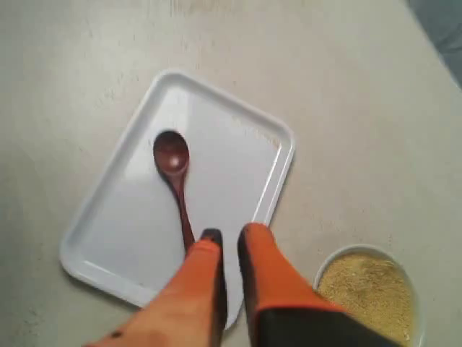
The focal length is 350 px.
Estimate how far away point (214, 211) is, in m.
0.402
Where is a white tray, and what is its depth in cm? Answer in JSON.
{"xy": [123, 225], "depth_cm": 37.5}
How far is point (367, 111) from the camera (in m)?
0.500
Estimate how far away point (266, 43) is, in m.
0.494
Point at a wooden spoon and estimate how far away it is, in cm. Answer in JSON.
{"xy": [175, 174], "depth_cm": 39.3}
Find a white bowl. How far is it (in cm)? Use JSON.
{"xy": [323, 267], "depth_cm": 36.1}
